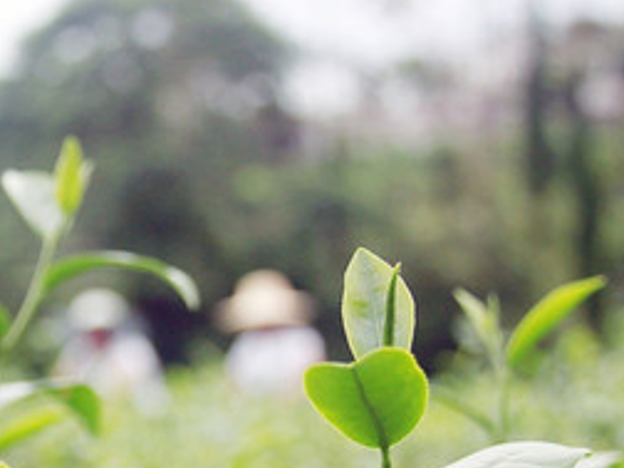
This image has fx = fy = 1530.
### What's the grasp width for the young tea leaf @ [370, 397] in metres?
~0.03 m

